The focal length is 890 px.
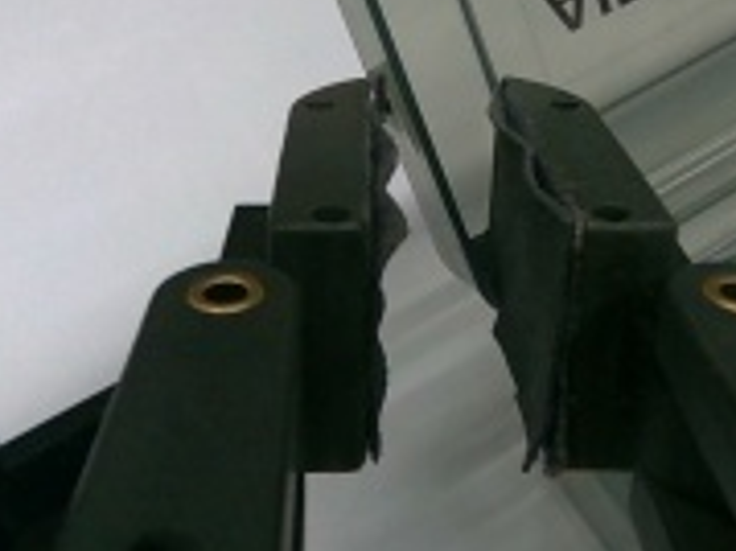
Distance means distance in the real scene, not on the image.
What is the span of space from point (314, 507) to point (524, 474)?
0.030 metres

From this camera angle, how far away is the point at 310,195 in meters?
0.085

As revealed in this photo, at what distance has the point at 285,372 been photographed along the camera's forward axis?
66mm

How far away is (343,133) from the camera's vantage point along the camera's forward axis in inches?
3.72

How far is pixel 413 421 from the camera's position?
0.136 metres

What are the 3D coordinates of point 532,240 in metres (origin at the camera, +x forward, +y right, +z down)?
(0.087, 0.016, -0.004)

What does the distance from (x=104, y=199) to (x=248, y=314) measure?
0.314ft

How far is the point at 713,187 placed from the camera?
0.102 meters

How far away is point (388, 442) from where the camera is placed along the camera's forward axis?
0.135 m

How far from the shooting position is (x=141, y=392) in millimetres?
65

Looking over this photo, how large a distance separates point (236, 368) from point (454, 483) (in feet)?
0.235

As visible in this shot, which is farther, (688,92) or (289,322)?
(688,92)

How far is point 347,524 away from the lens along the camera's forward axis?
13.0cm

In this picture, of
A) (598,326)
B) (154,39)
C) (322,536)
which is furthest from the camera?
(154,39)

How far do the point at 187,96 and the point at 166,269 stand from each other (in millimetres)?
37

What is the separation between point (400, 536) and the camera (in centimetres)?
12.8

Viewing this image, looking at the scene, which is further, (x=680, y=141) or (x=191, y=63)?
(x=191, y=63)

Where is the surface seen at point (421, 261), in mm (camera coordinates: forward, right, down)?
(147, 9, -3)

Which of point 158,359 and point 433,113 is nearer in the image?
point 158,359

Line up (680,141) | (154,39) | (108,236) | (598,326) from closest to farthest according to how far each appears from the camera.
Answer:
(598,326)
(680,141)
(108,236)
(154,39)

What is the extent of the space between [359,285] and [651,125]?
0.147 ft

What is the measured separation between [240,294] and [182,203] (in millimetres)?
86

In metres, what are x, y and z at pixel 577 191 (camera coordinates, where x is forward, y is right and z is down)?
(0.081, 0.019, -0.008)
